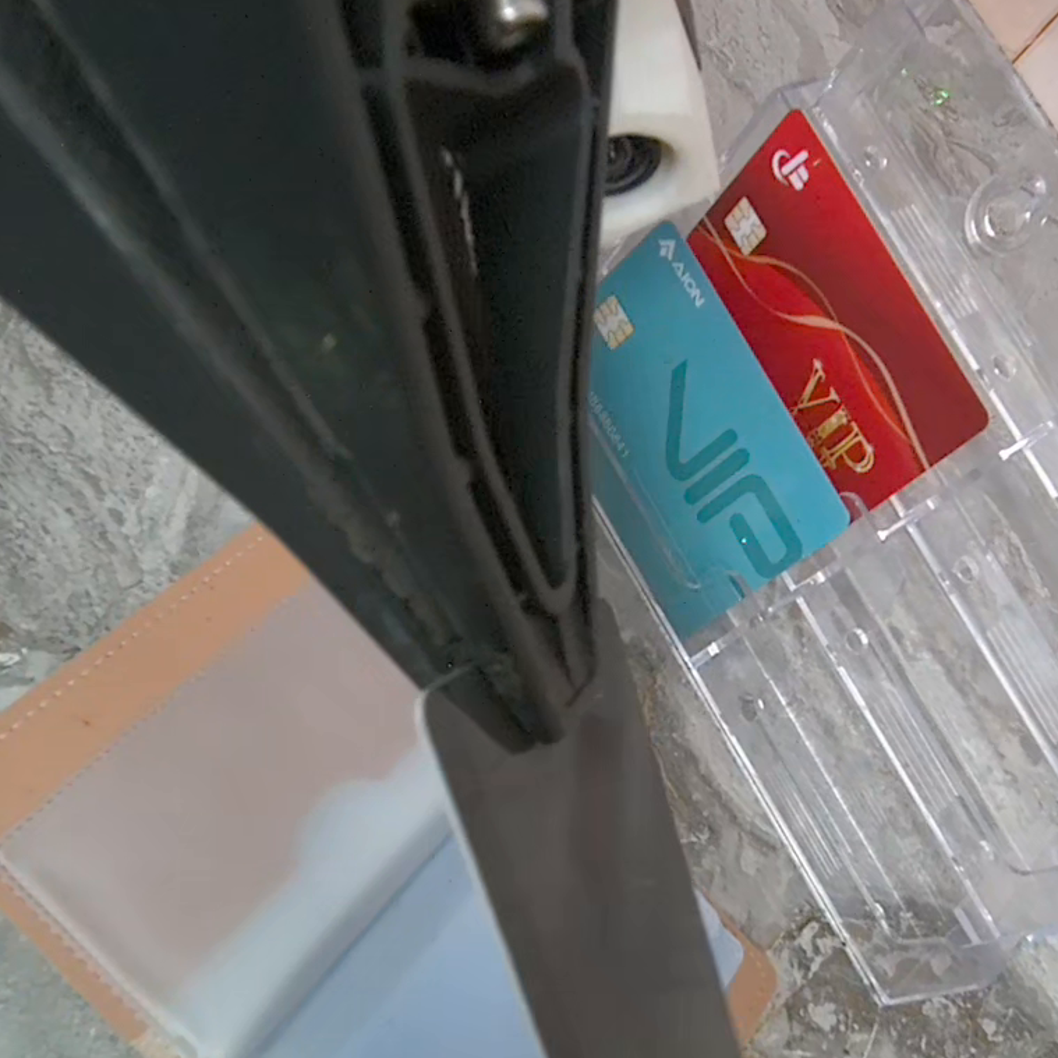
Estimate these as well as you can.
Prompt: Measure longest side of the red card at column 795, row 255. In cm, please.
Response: It measures roughly 8.5 cm.

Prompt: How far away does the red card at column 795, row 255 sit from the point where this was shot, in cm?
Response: Roughly 23.9 cm.

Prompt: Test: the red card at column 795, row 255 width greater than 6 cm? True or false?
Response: false

